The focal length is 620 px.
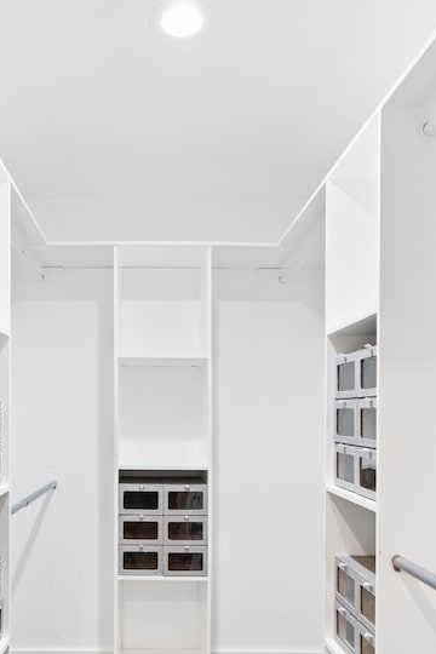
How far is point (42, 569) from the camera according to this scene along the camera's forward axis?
307cm

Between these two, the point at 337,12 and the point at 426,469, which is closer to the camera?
the point at 426,469

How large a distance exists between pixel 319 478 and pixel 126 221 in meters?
1.71

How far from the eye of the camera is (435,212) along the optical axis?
5.52 ft

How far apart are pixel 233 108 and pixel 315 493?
76.5 inches

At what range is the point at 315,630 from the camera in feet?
10.4

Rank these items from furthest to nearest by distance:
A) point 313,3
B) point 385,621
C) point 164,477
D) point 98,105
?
point 164,477
point 98,105
point 313,3
point 385,621

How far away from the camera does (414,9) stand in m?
2.01

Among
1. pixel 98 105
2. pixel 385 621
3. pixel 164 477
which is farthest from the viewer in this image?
pixel 164 477

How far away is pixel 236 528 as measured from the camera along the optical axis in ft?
10.6

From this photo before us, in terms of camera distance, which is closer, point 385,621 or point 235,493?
point 385,621

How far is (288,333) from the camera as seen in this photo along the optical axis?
3412mm

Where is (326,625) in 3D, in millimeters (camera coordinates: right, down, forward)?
(369, 1014, 2025)

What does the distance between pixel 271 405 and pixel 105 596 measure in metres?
1.35

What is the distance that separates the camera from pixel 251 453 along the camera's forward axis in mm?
3293

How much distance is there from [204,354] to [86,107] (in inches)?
47.6

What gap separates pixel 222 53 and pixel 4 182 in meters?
0.82

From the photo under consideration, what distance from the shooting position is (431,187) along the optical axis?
1.69 meters

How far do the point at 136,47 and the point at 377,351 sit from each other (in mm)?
1249

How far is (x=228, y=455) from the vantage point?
3276mm

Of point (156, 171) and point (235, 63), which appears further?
point (156, 171)

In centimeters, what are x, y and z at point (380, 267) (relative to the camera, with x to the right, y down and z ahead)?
(40, -14, 164)

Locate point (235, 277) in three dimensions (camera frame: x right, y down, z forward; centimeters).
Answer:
(8, -25, 341)
